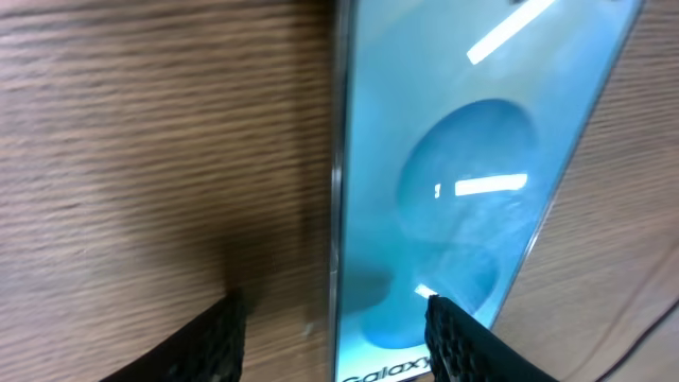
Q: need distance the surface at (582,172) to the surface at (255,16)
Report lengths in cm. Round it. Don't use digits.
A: Twelve centimetres
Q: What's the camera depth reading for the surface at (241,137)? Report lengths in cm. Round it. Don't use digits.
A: Seven centimetres
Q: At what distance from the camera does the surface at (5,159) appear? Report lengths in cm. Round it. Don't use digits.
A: Six centimetres
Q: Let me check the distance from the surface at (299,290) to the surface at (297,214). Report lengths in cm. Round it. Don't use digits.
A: Three centimetres
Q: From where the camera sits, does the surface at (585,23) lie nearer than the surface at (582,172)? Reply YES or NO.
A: YES
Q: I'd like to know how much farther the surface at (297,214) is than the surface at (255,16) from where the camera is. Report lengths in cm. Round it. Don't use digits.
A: Three centimetres
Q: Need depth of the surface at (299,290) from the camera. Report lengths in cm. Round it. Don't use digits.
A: Eleven centimetres
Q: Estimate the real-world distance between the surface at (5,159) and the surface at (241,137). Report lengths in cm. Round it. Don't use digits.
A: Four centimetres
